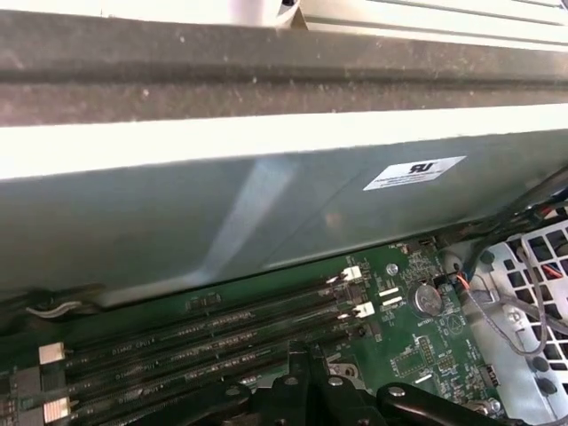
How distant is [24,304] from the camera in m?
0.123

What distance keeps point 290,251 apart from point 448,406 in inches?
3.60

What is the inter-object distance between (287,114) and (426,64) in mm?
28

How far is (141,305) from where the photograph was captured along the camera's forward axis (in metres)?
0.167

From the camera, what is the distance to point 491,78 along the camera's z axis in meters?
0.063

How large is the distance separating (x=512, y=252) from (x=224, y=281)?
0.704 feet

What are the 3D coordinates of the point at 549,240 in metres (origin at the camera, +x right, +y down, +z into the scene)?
(0.179, 0.016, 0.234)

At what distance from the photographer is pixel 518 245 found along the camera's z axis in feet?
0.829

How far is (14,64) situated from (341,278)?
18.6 centimetres

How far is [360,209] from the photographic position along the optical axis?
134 millimetres

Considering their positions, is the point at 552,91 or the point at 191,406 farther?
the point at 191,406

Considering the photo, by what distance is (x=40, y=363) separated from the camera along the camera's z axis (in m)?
0.131

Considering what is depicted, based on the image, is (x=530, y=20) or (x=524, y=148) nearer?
(x=524, y=148)

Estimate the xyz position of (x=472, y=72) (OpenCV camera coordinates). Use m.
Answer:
(0.033, -0.025, 0.061)

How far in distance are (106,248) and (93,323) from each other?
74mm

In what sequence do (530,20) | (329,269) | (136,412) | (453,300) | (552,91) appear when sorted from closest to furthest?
(552,91) < (136,412) < (329,269) < (453,300) < (530,20)

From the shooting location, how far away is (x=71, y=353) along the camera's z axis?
0.148m

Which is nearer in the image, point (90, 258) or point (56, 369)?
point (90, 258)

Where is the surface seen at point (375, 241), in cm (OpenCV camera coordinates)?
(5.7, 1.5, 21.8)

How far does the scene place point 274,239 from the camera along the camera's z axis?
136 millimetres

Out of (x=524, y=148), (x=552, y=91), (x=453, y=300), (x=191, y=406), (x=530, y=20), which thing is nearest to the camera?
(x=552, y=91)

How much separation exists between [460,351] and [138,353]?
18.8 cm

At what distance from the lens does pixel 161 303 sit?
17.0 cm
